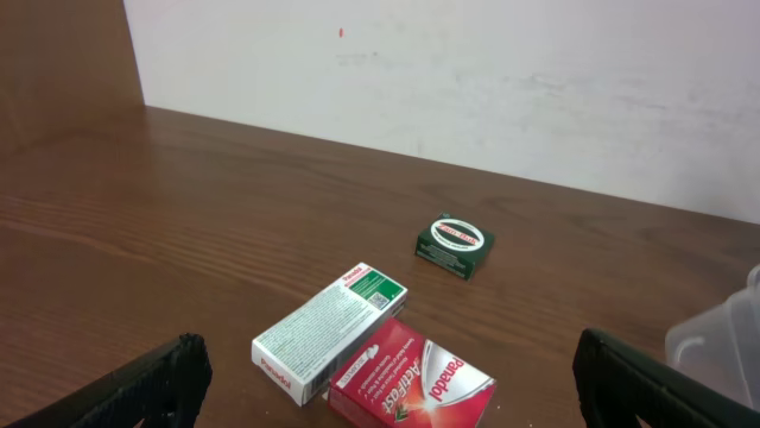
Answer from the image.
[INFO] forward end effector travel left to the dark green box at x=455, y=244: 0.262 m.
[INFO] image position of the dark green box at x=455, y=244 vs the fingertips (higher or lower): Higher.
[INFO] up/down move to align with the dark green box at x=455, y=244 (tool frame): Down by 0.123 m.
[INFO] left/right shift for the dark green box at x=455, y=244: Right by 0.072 m.
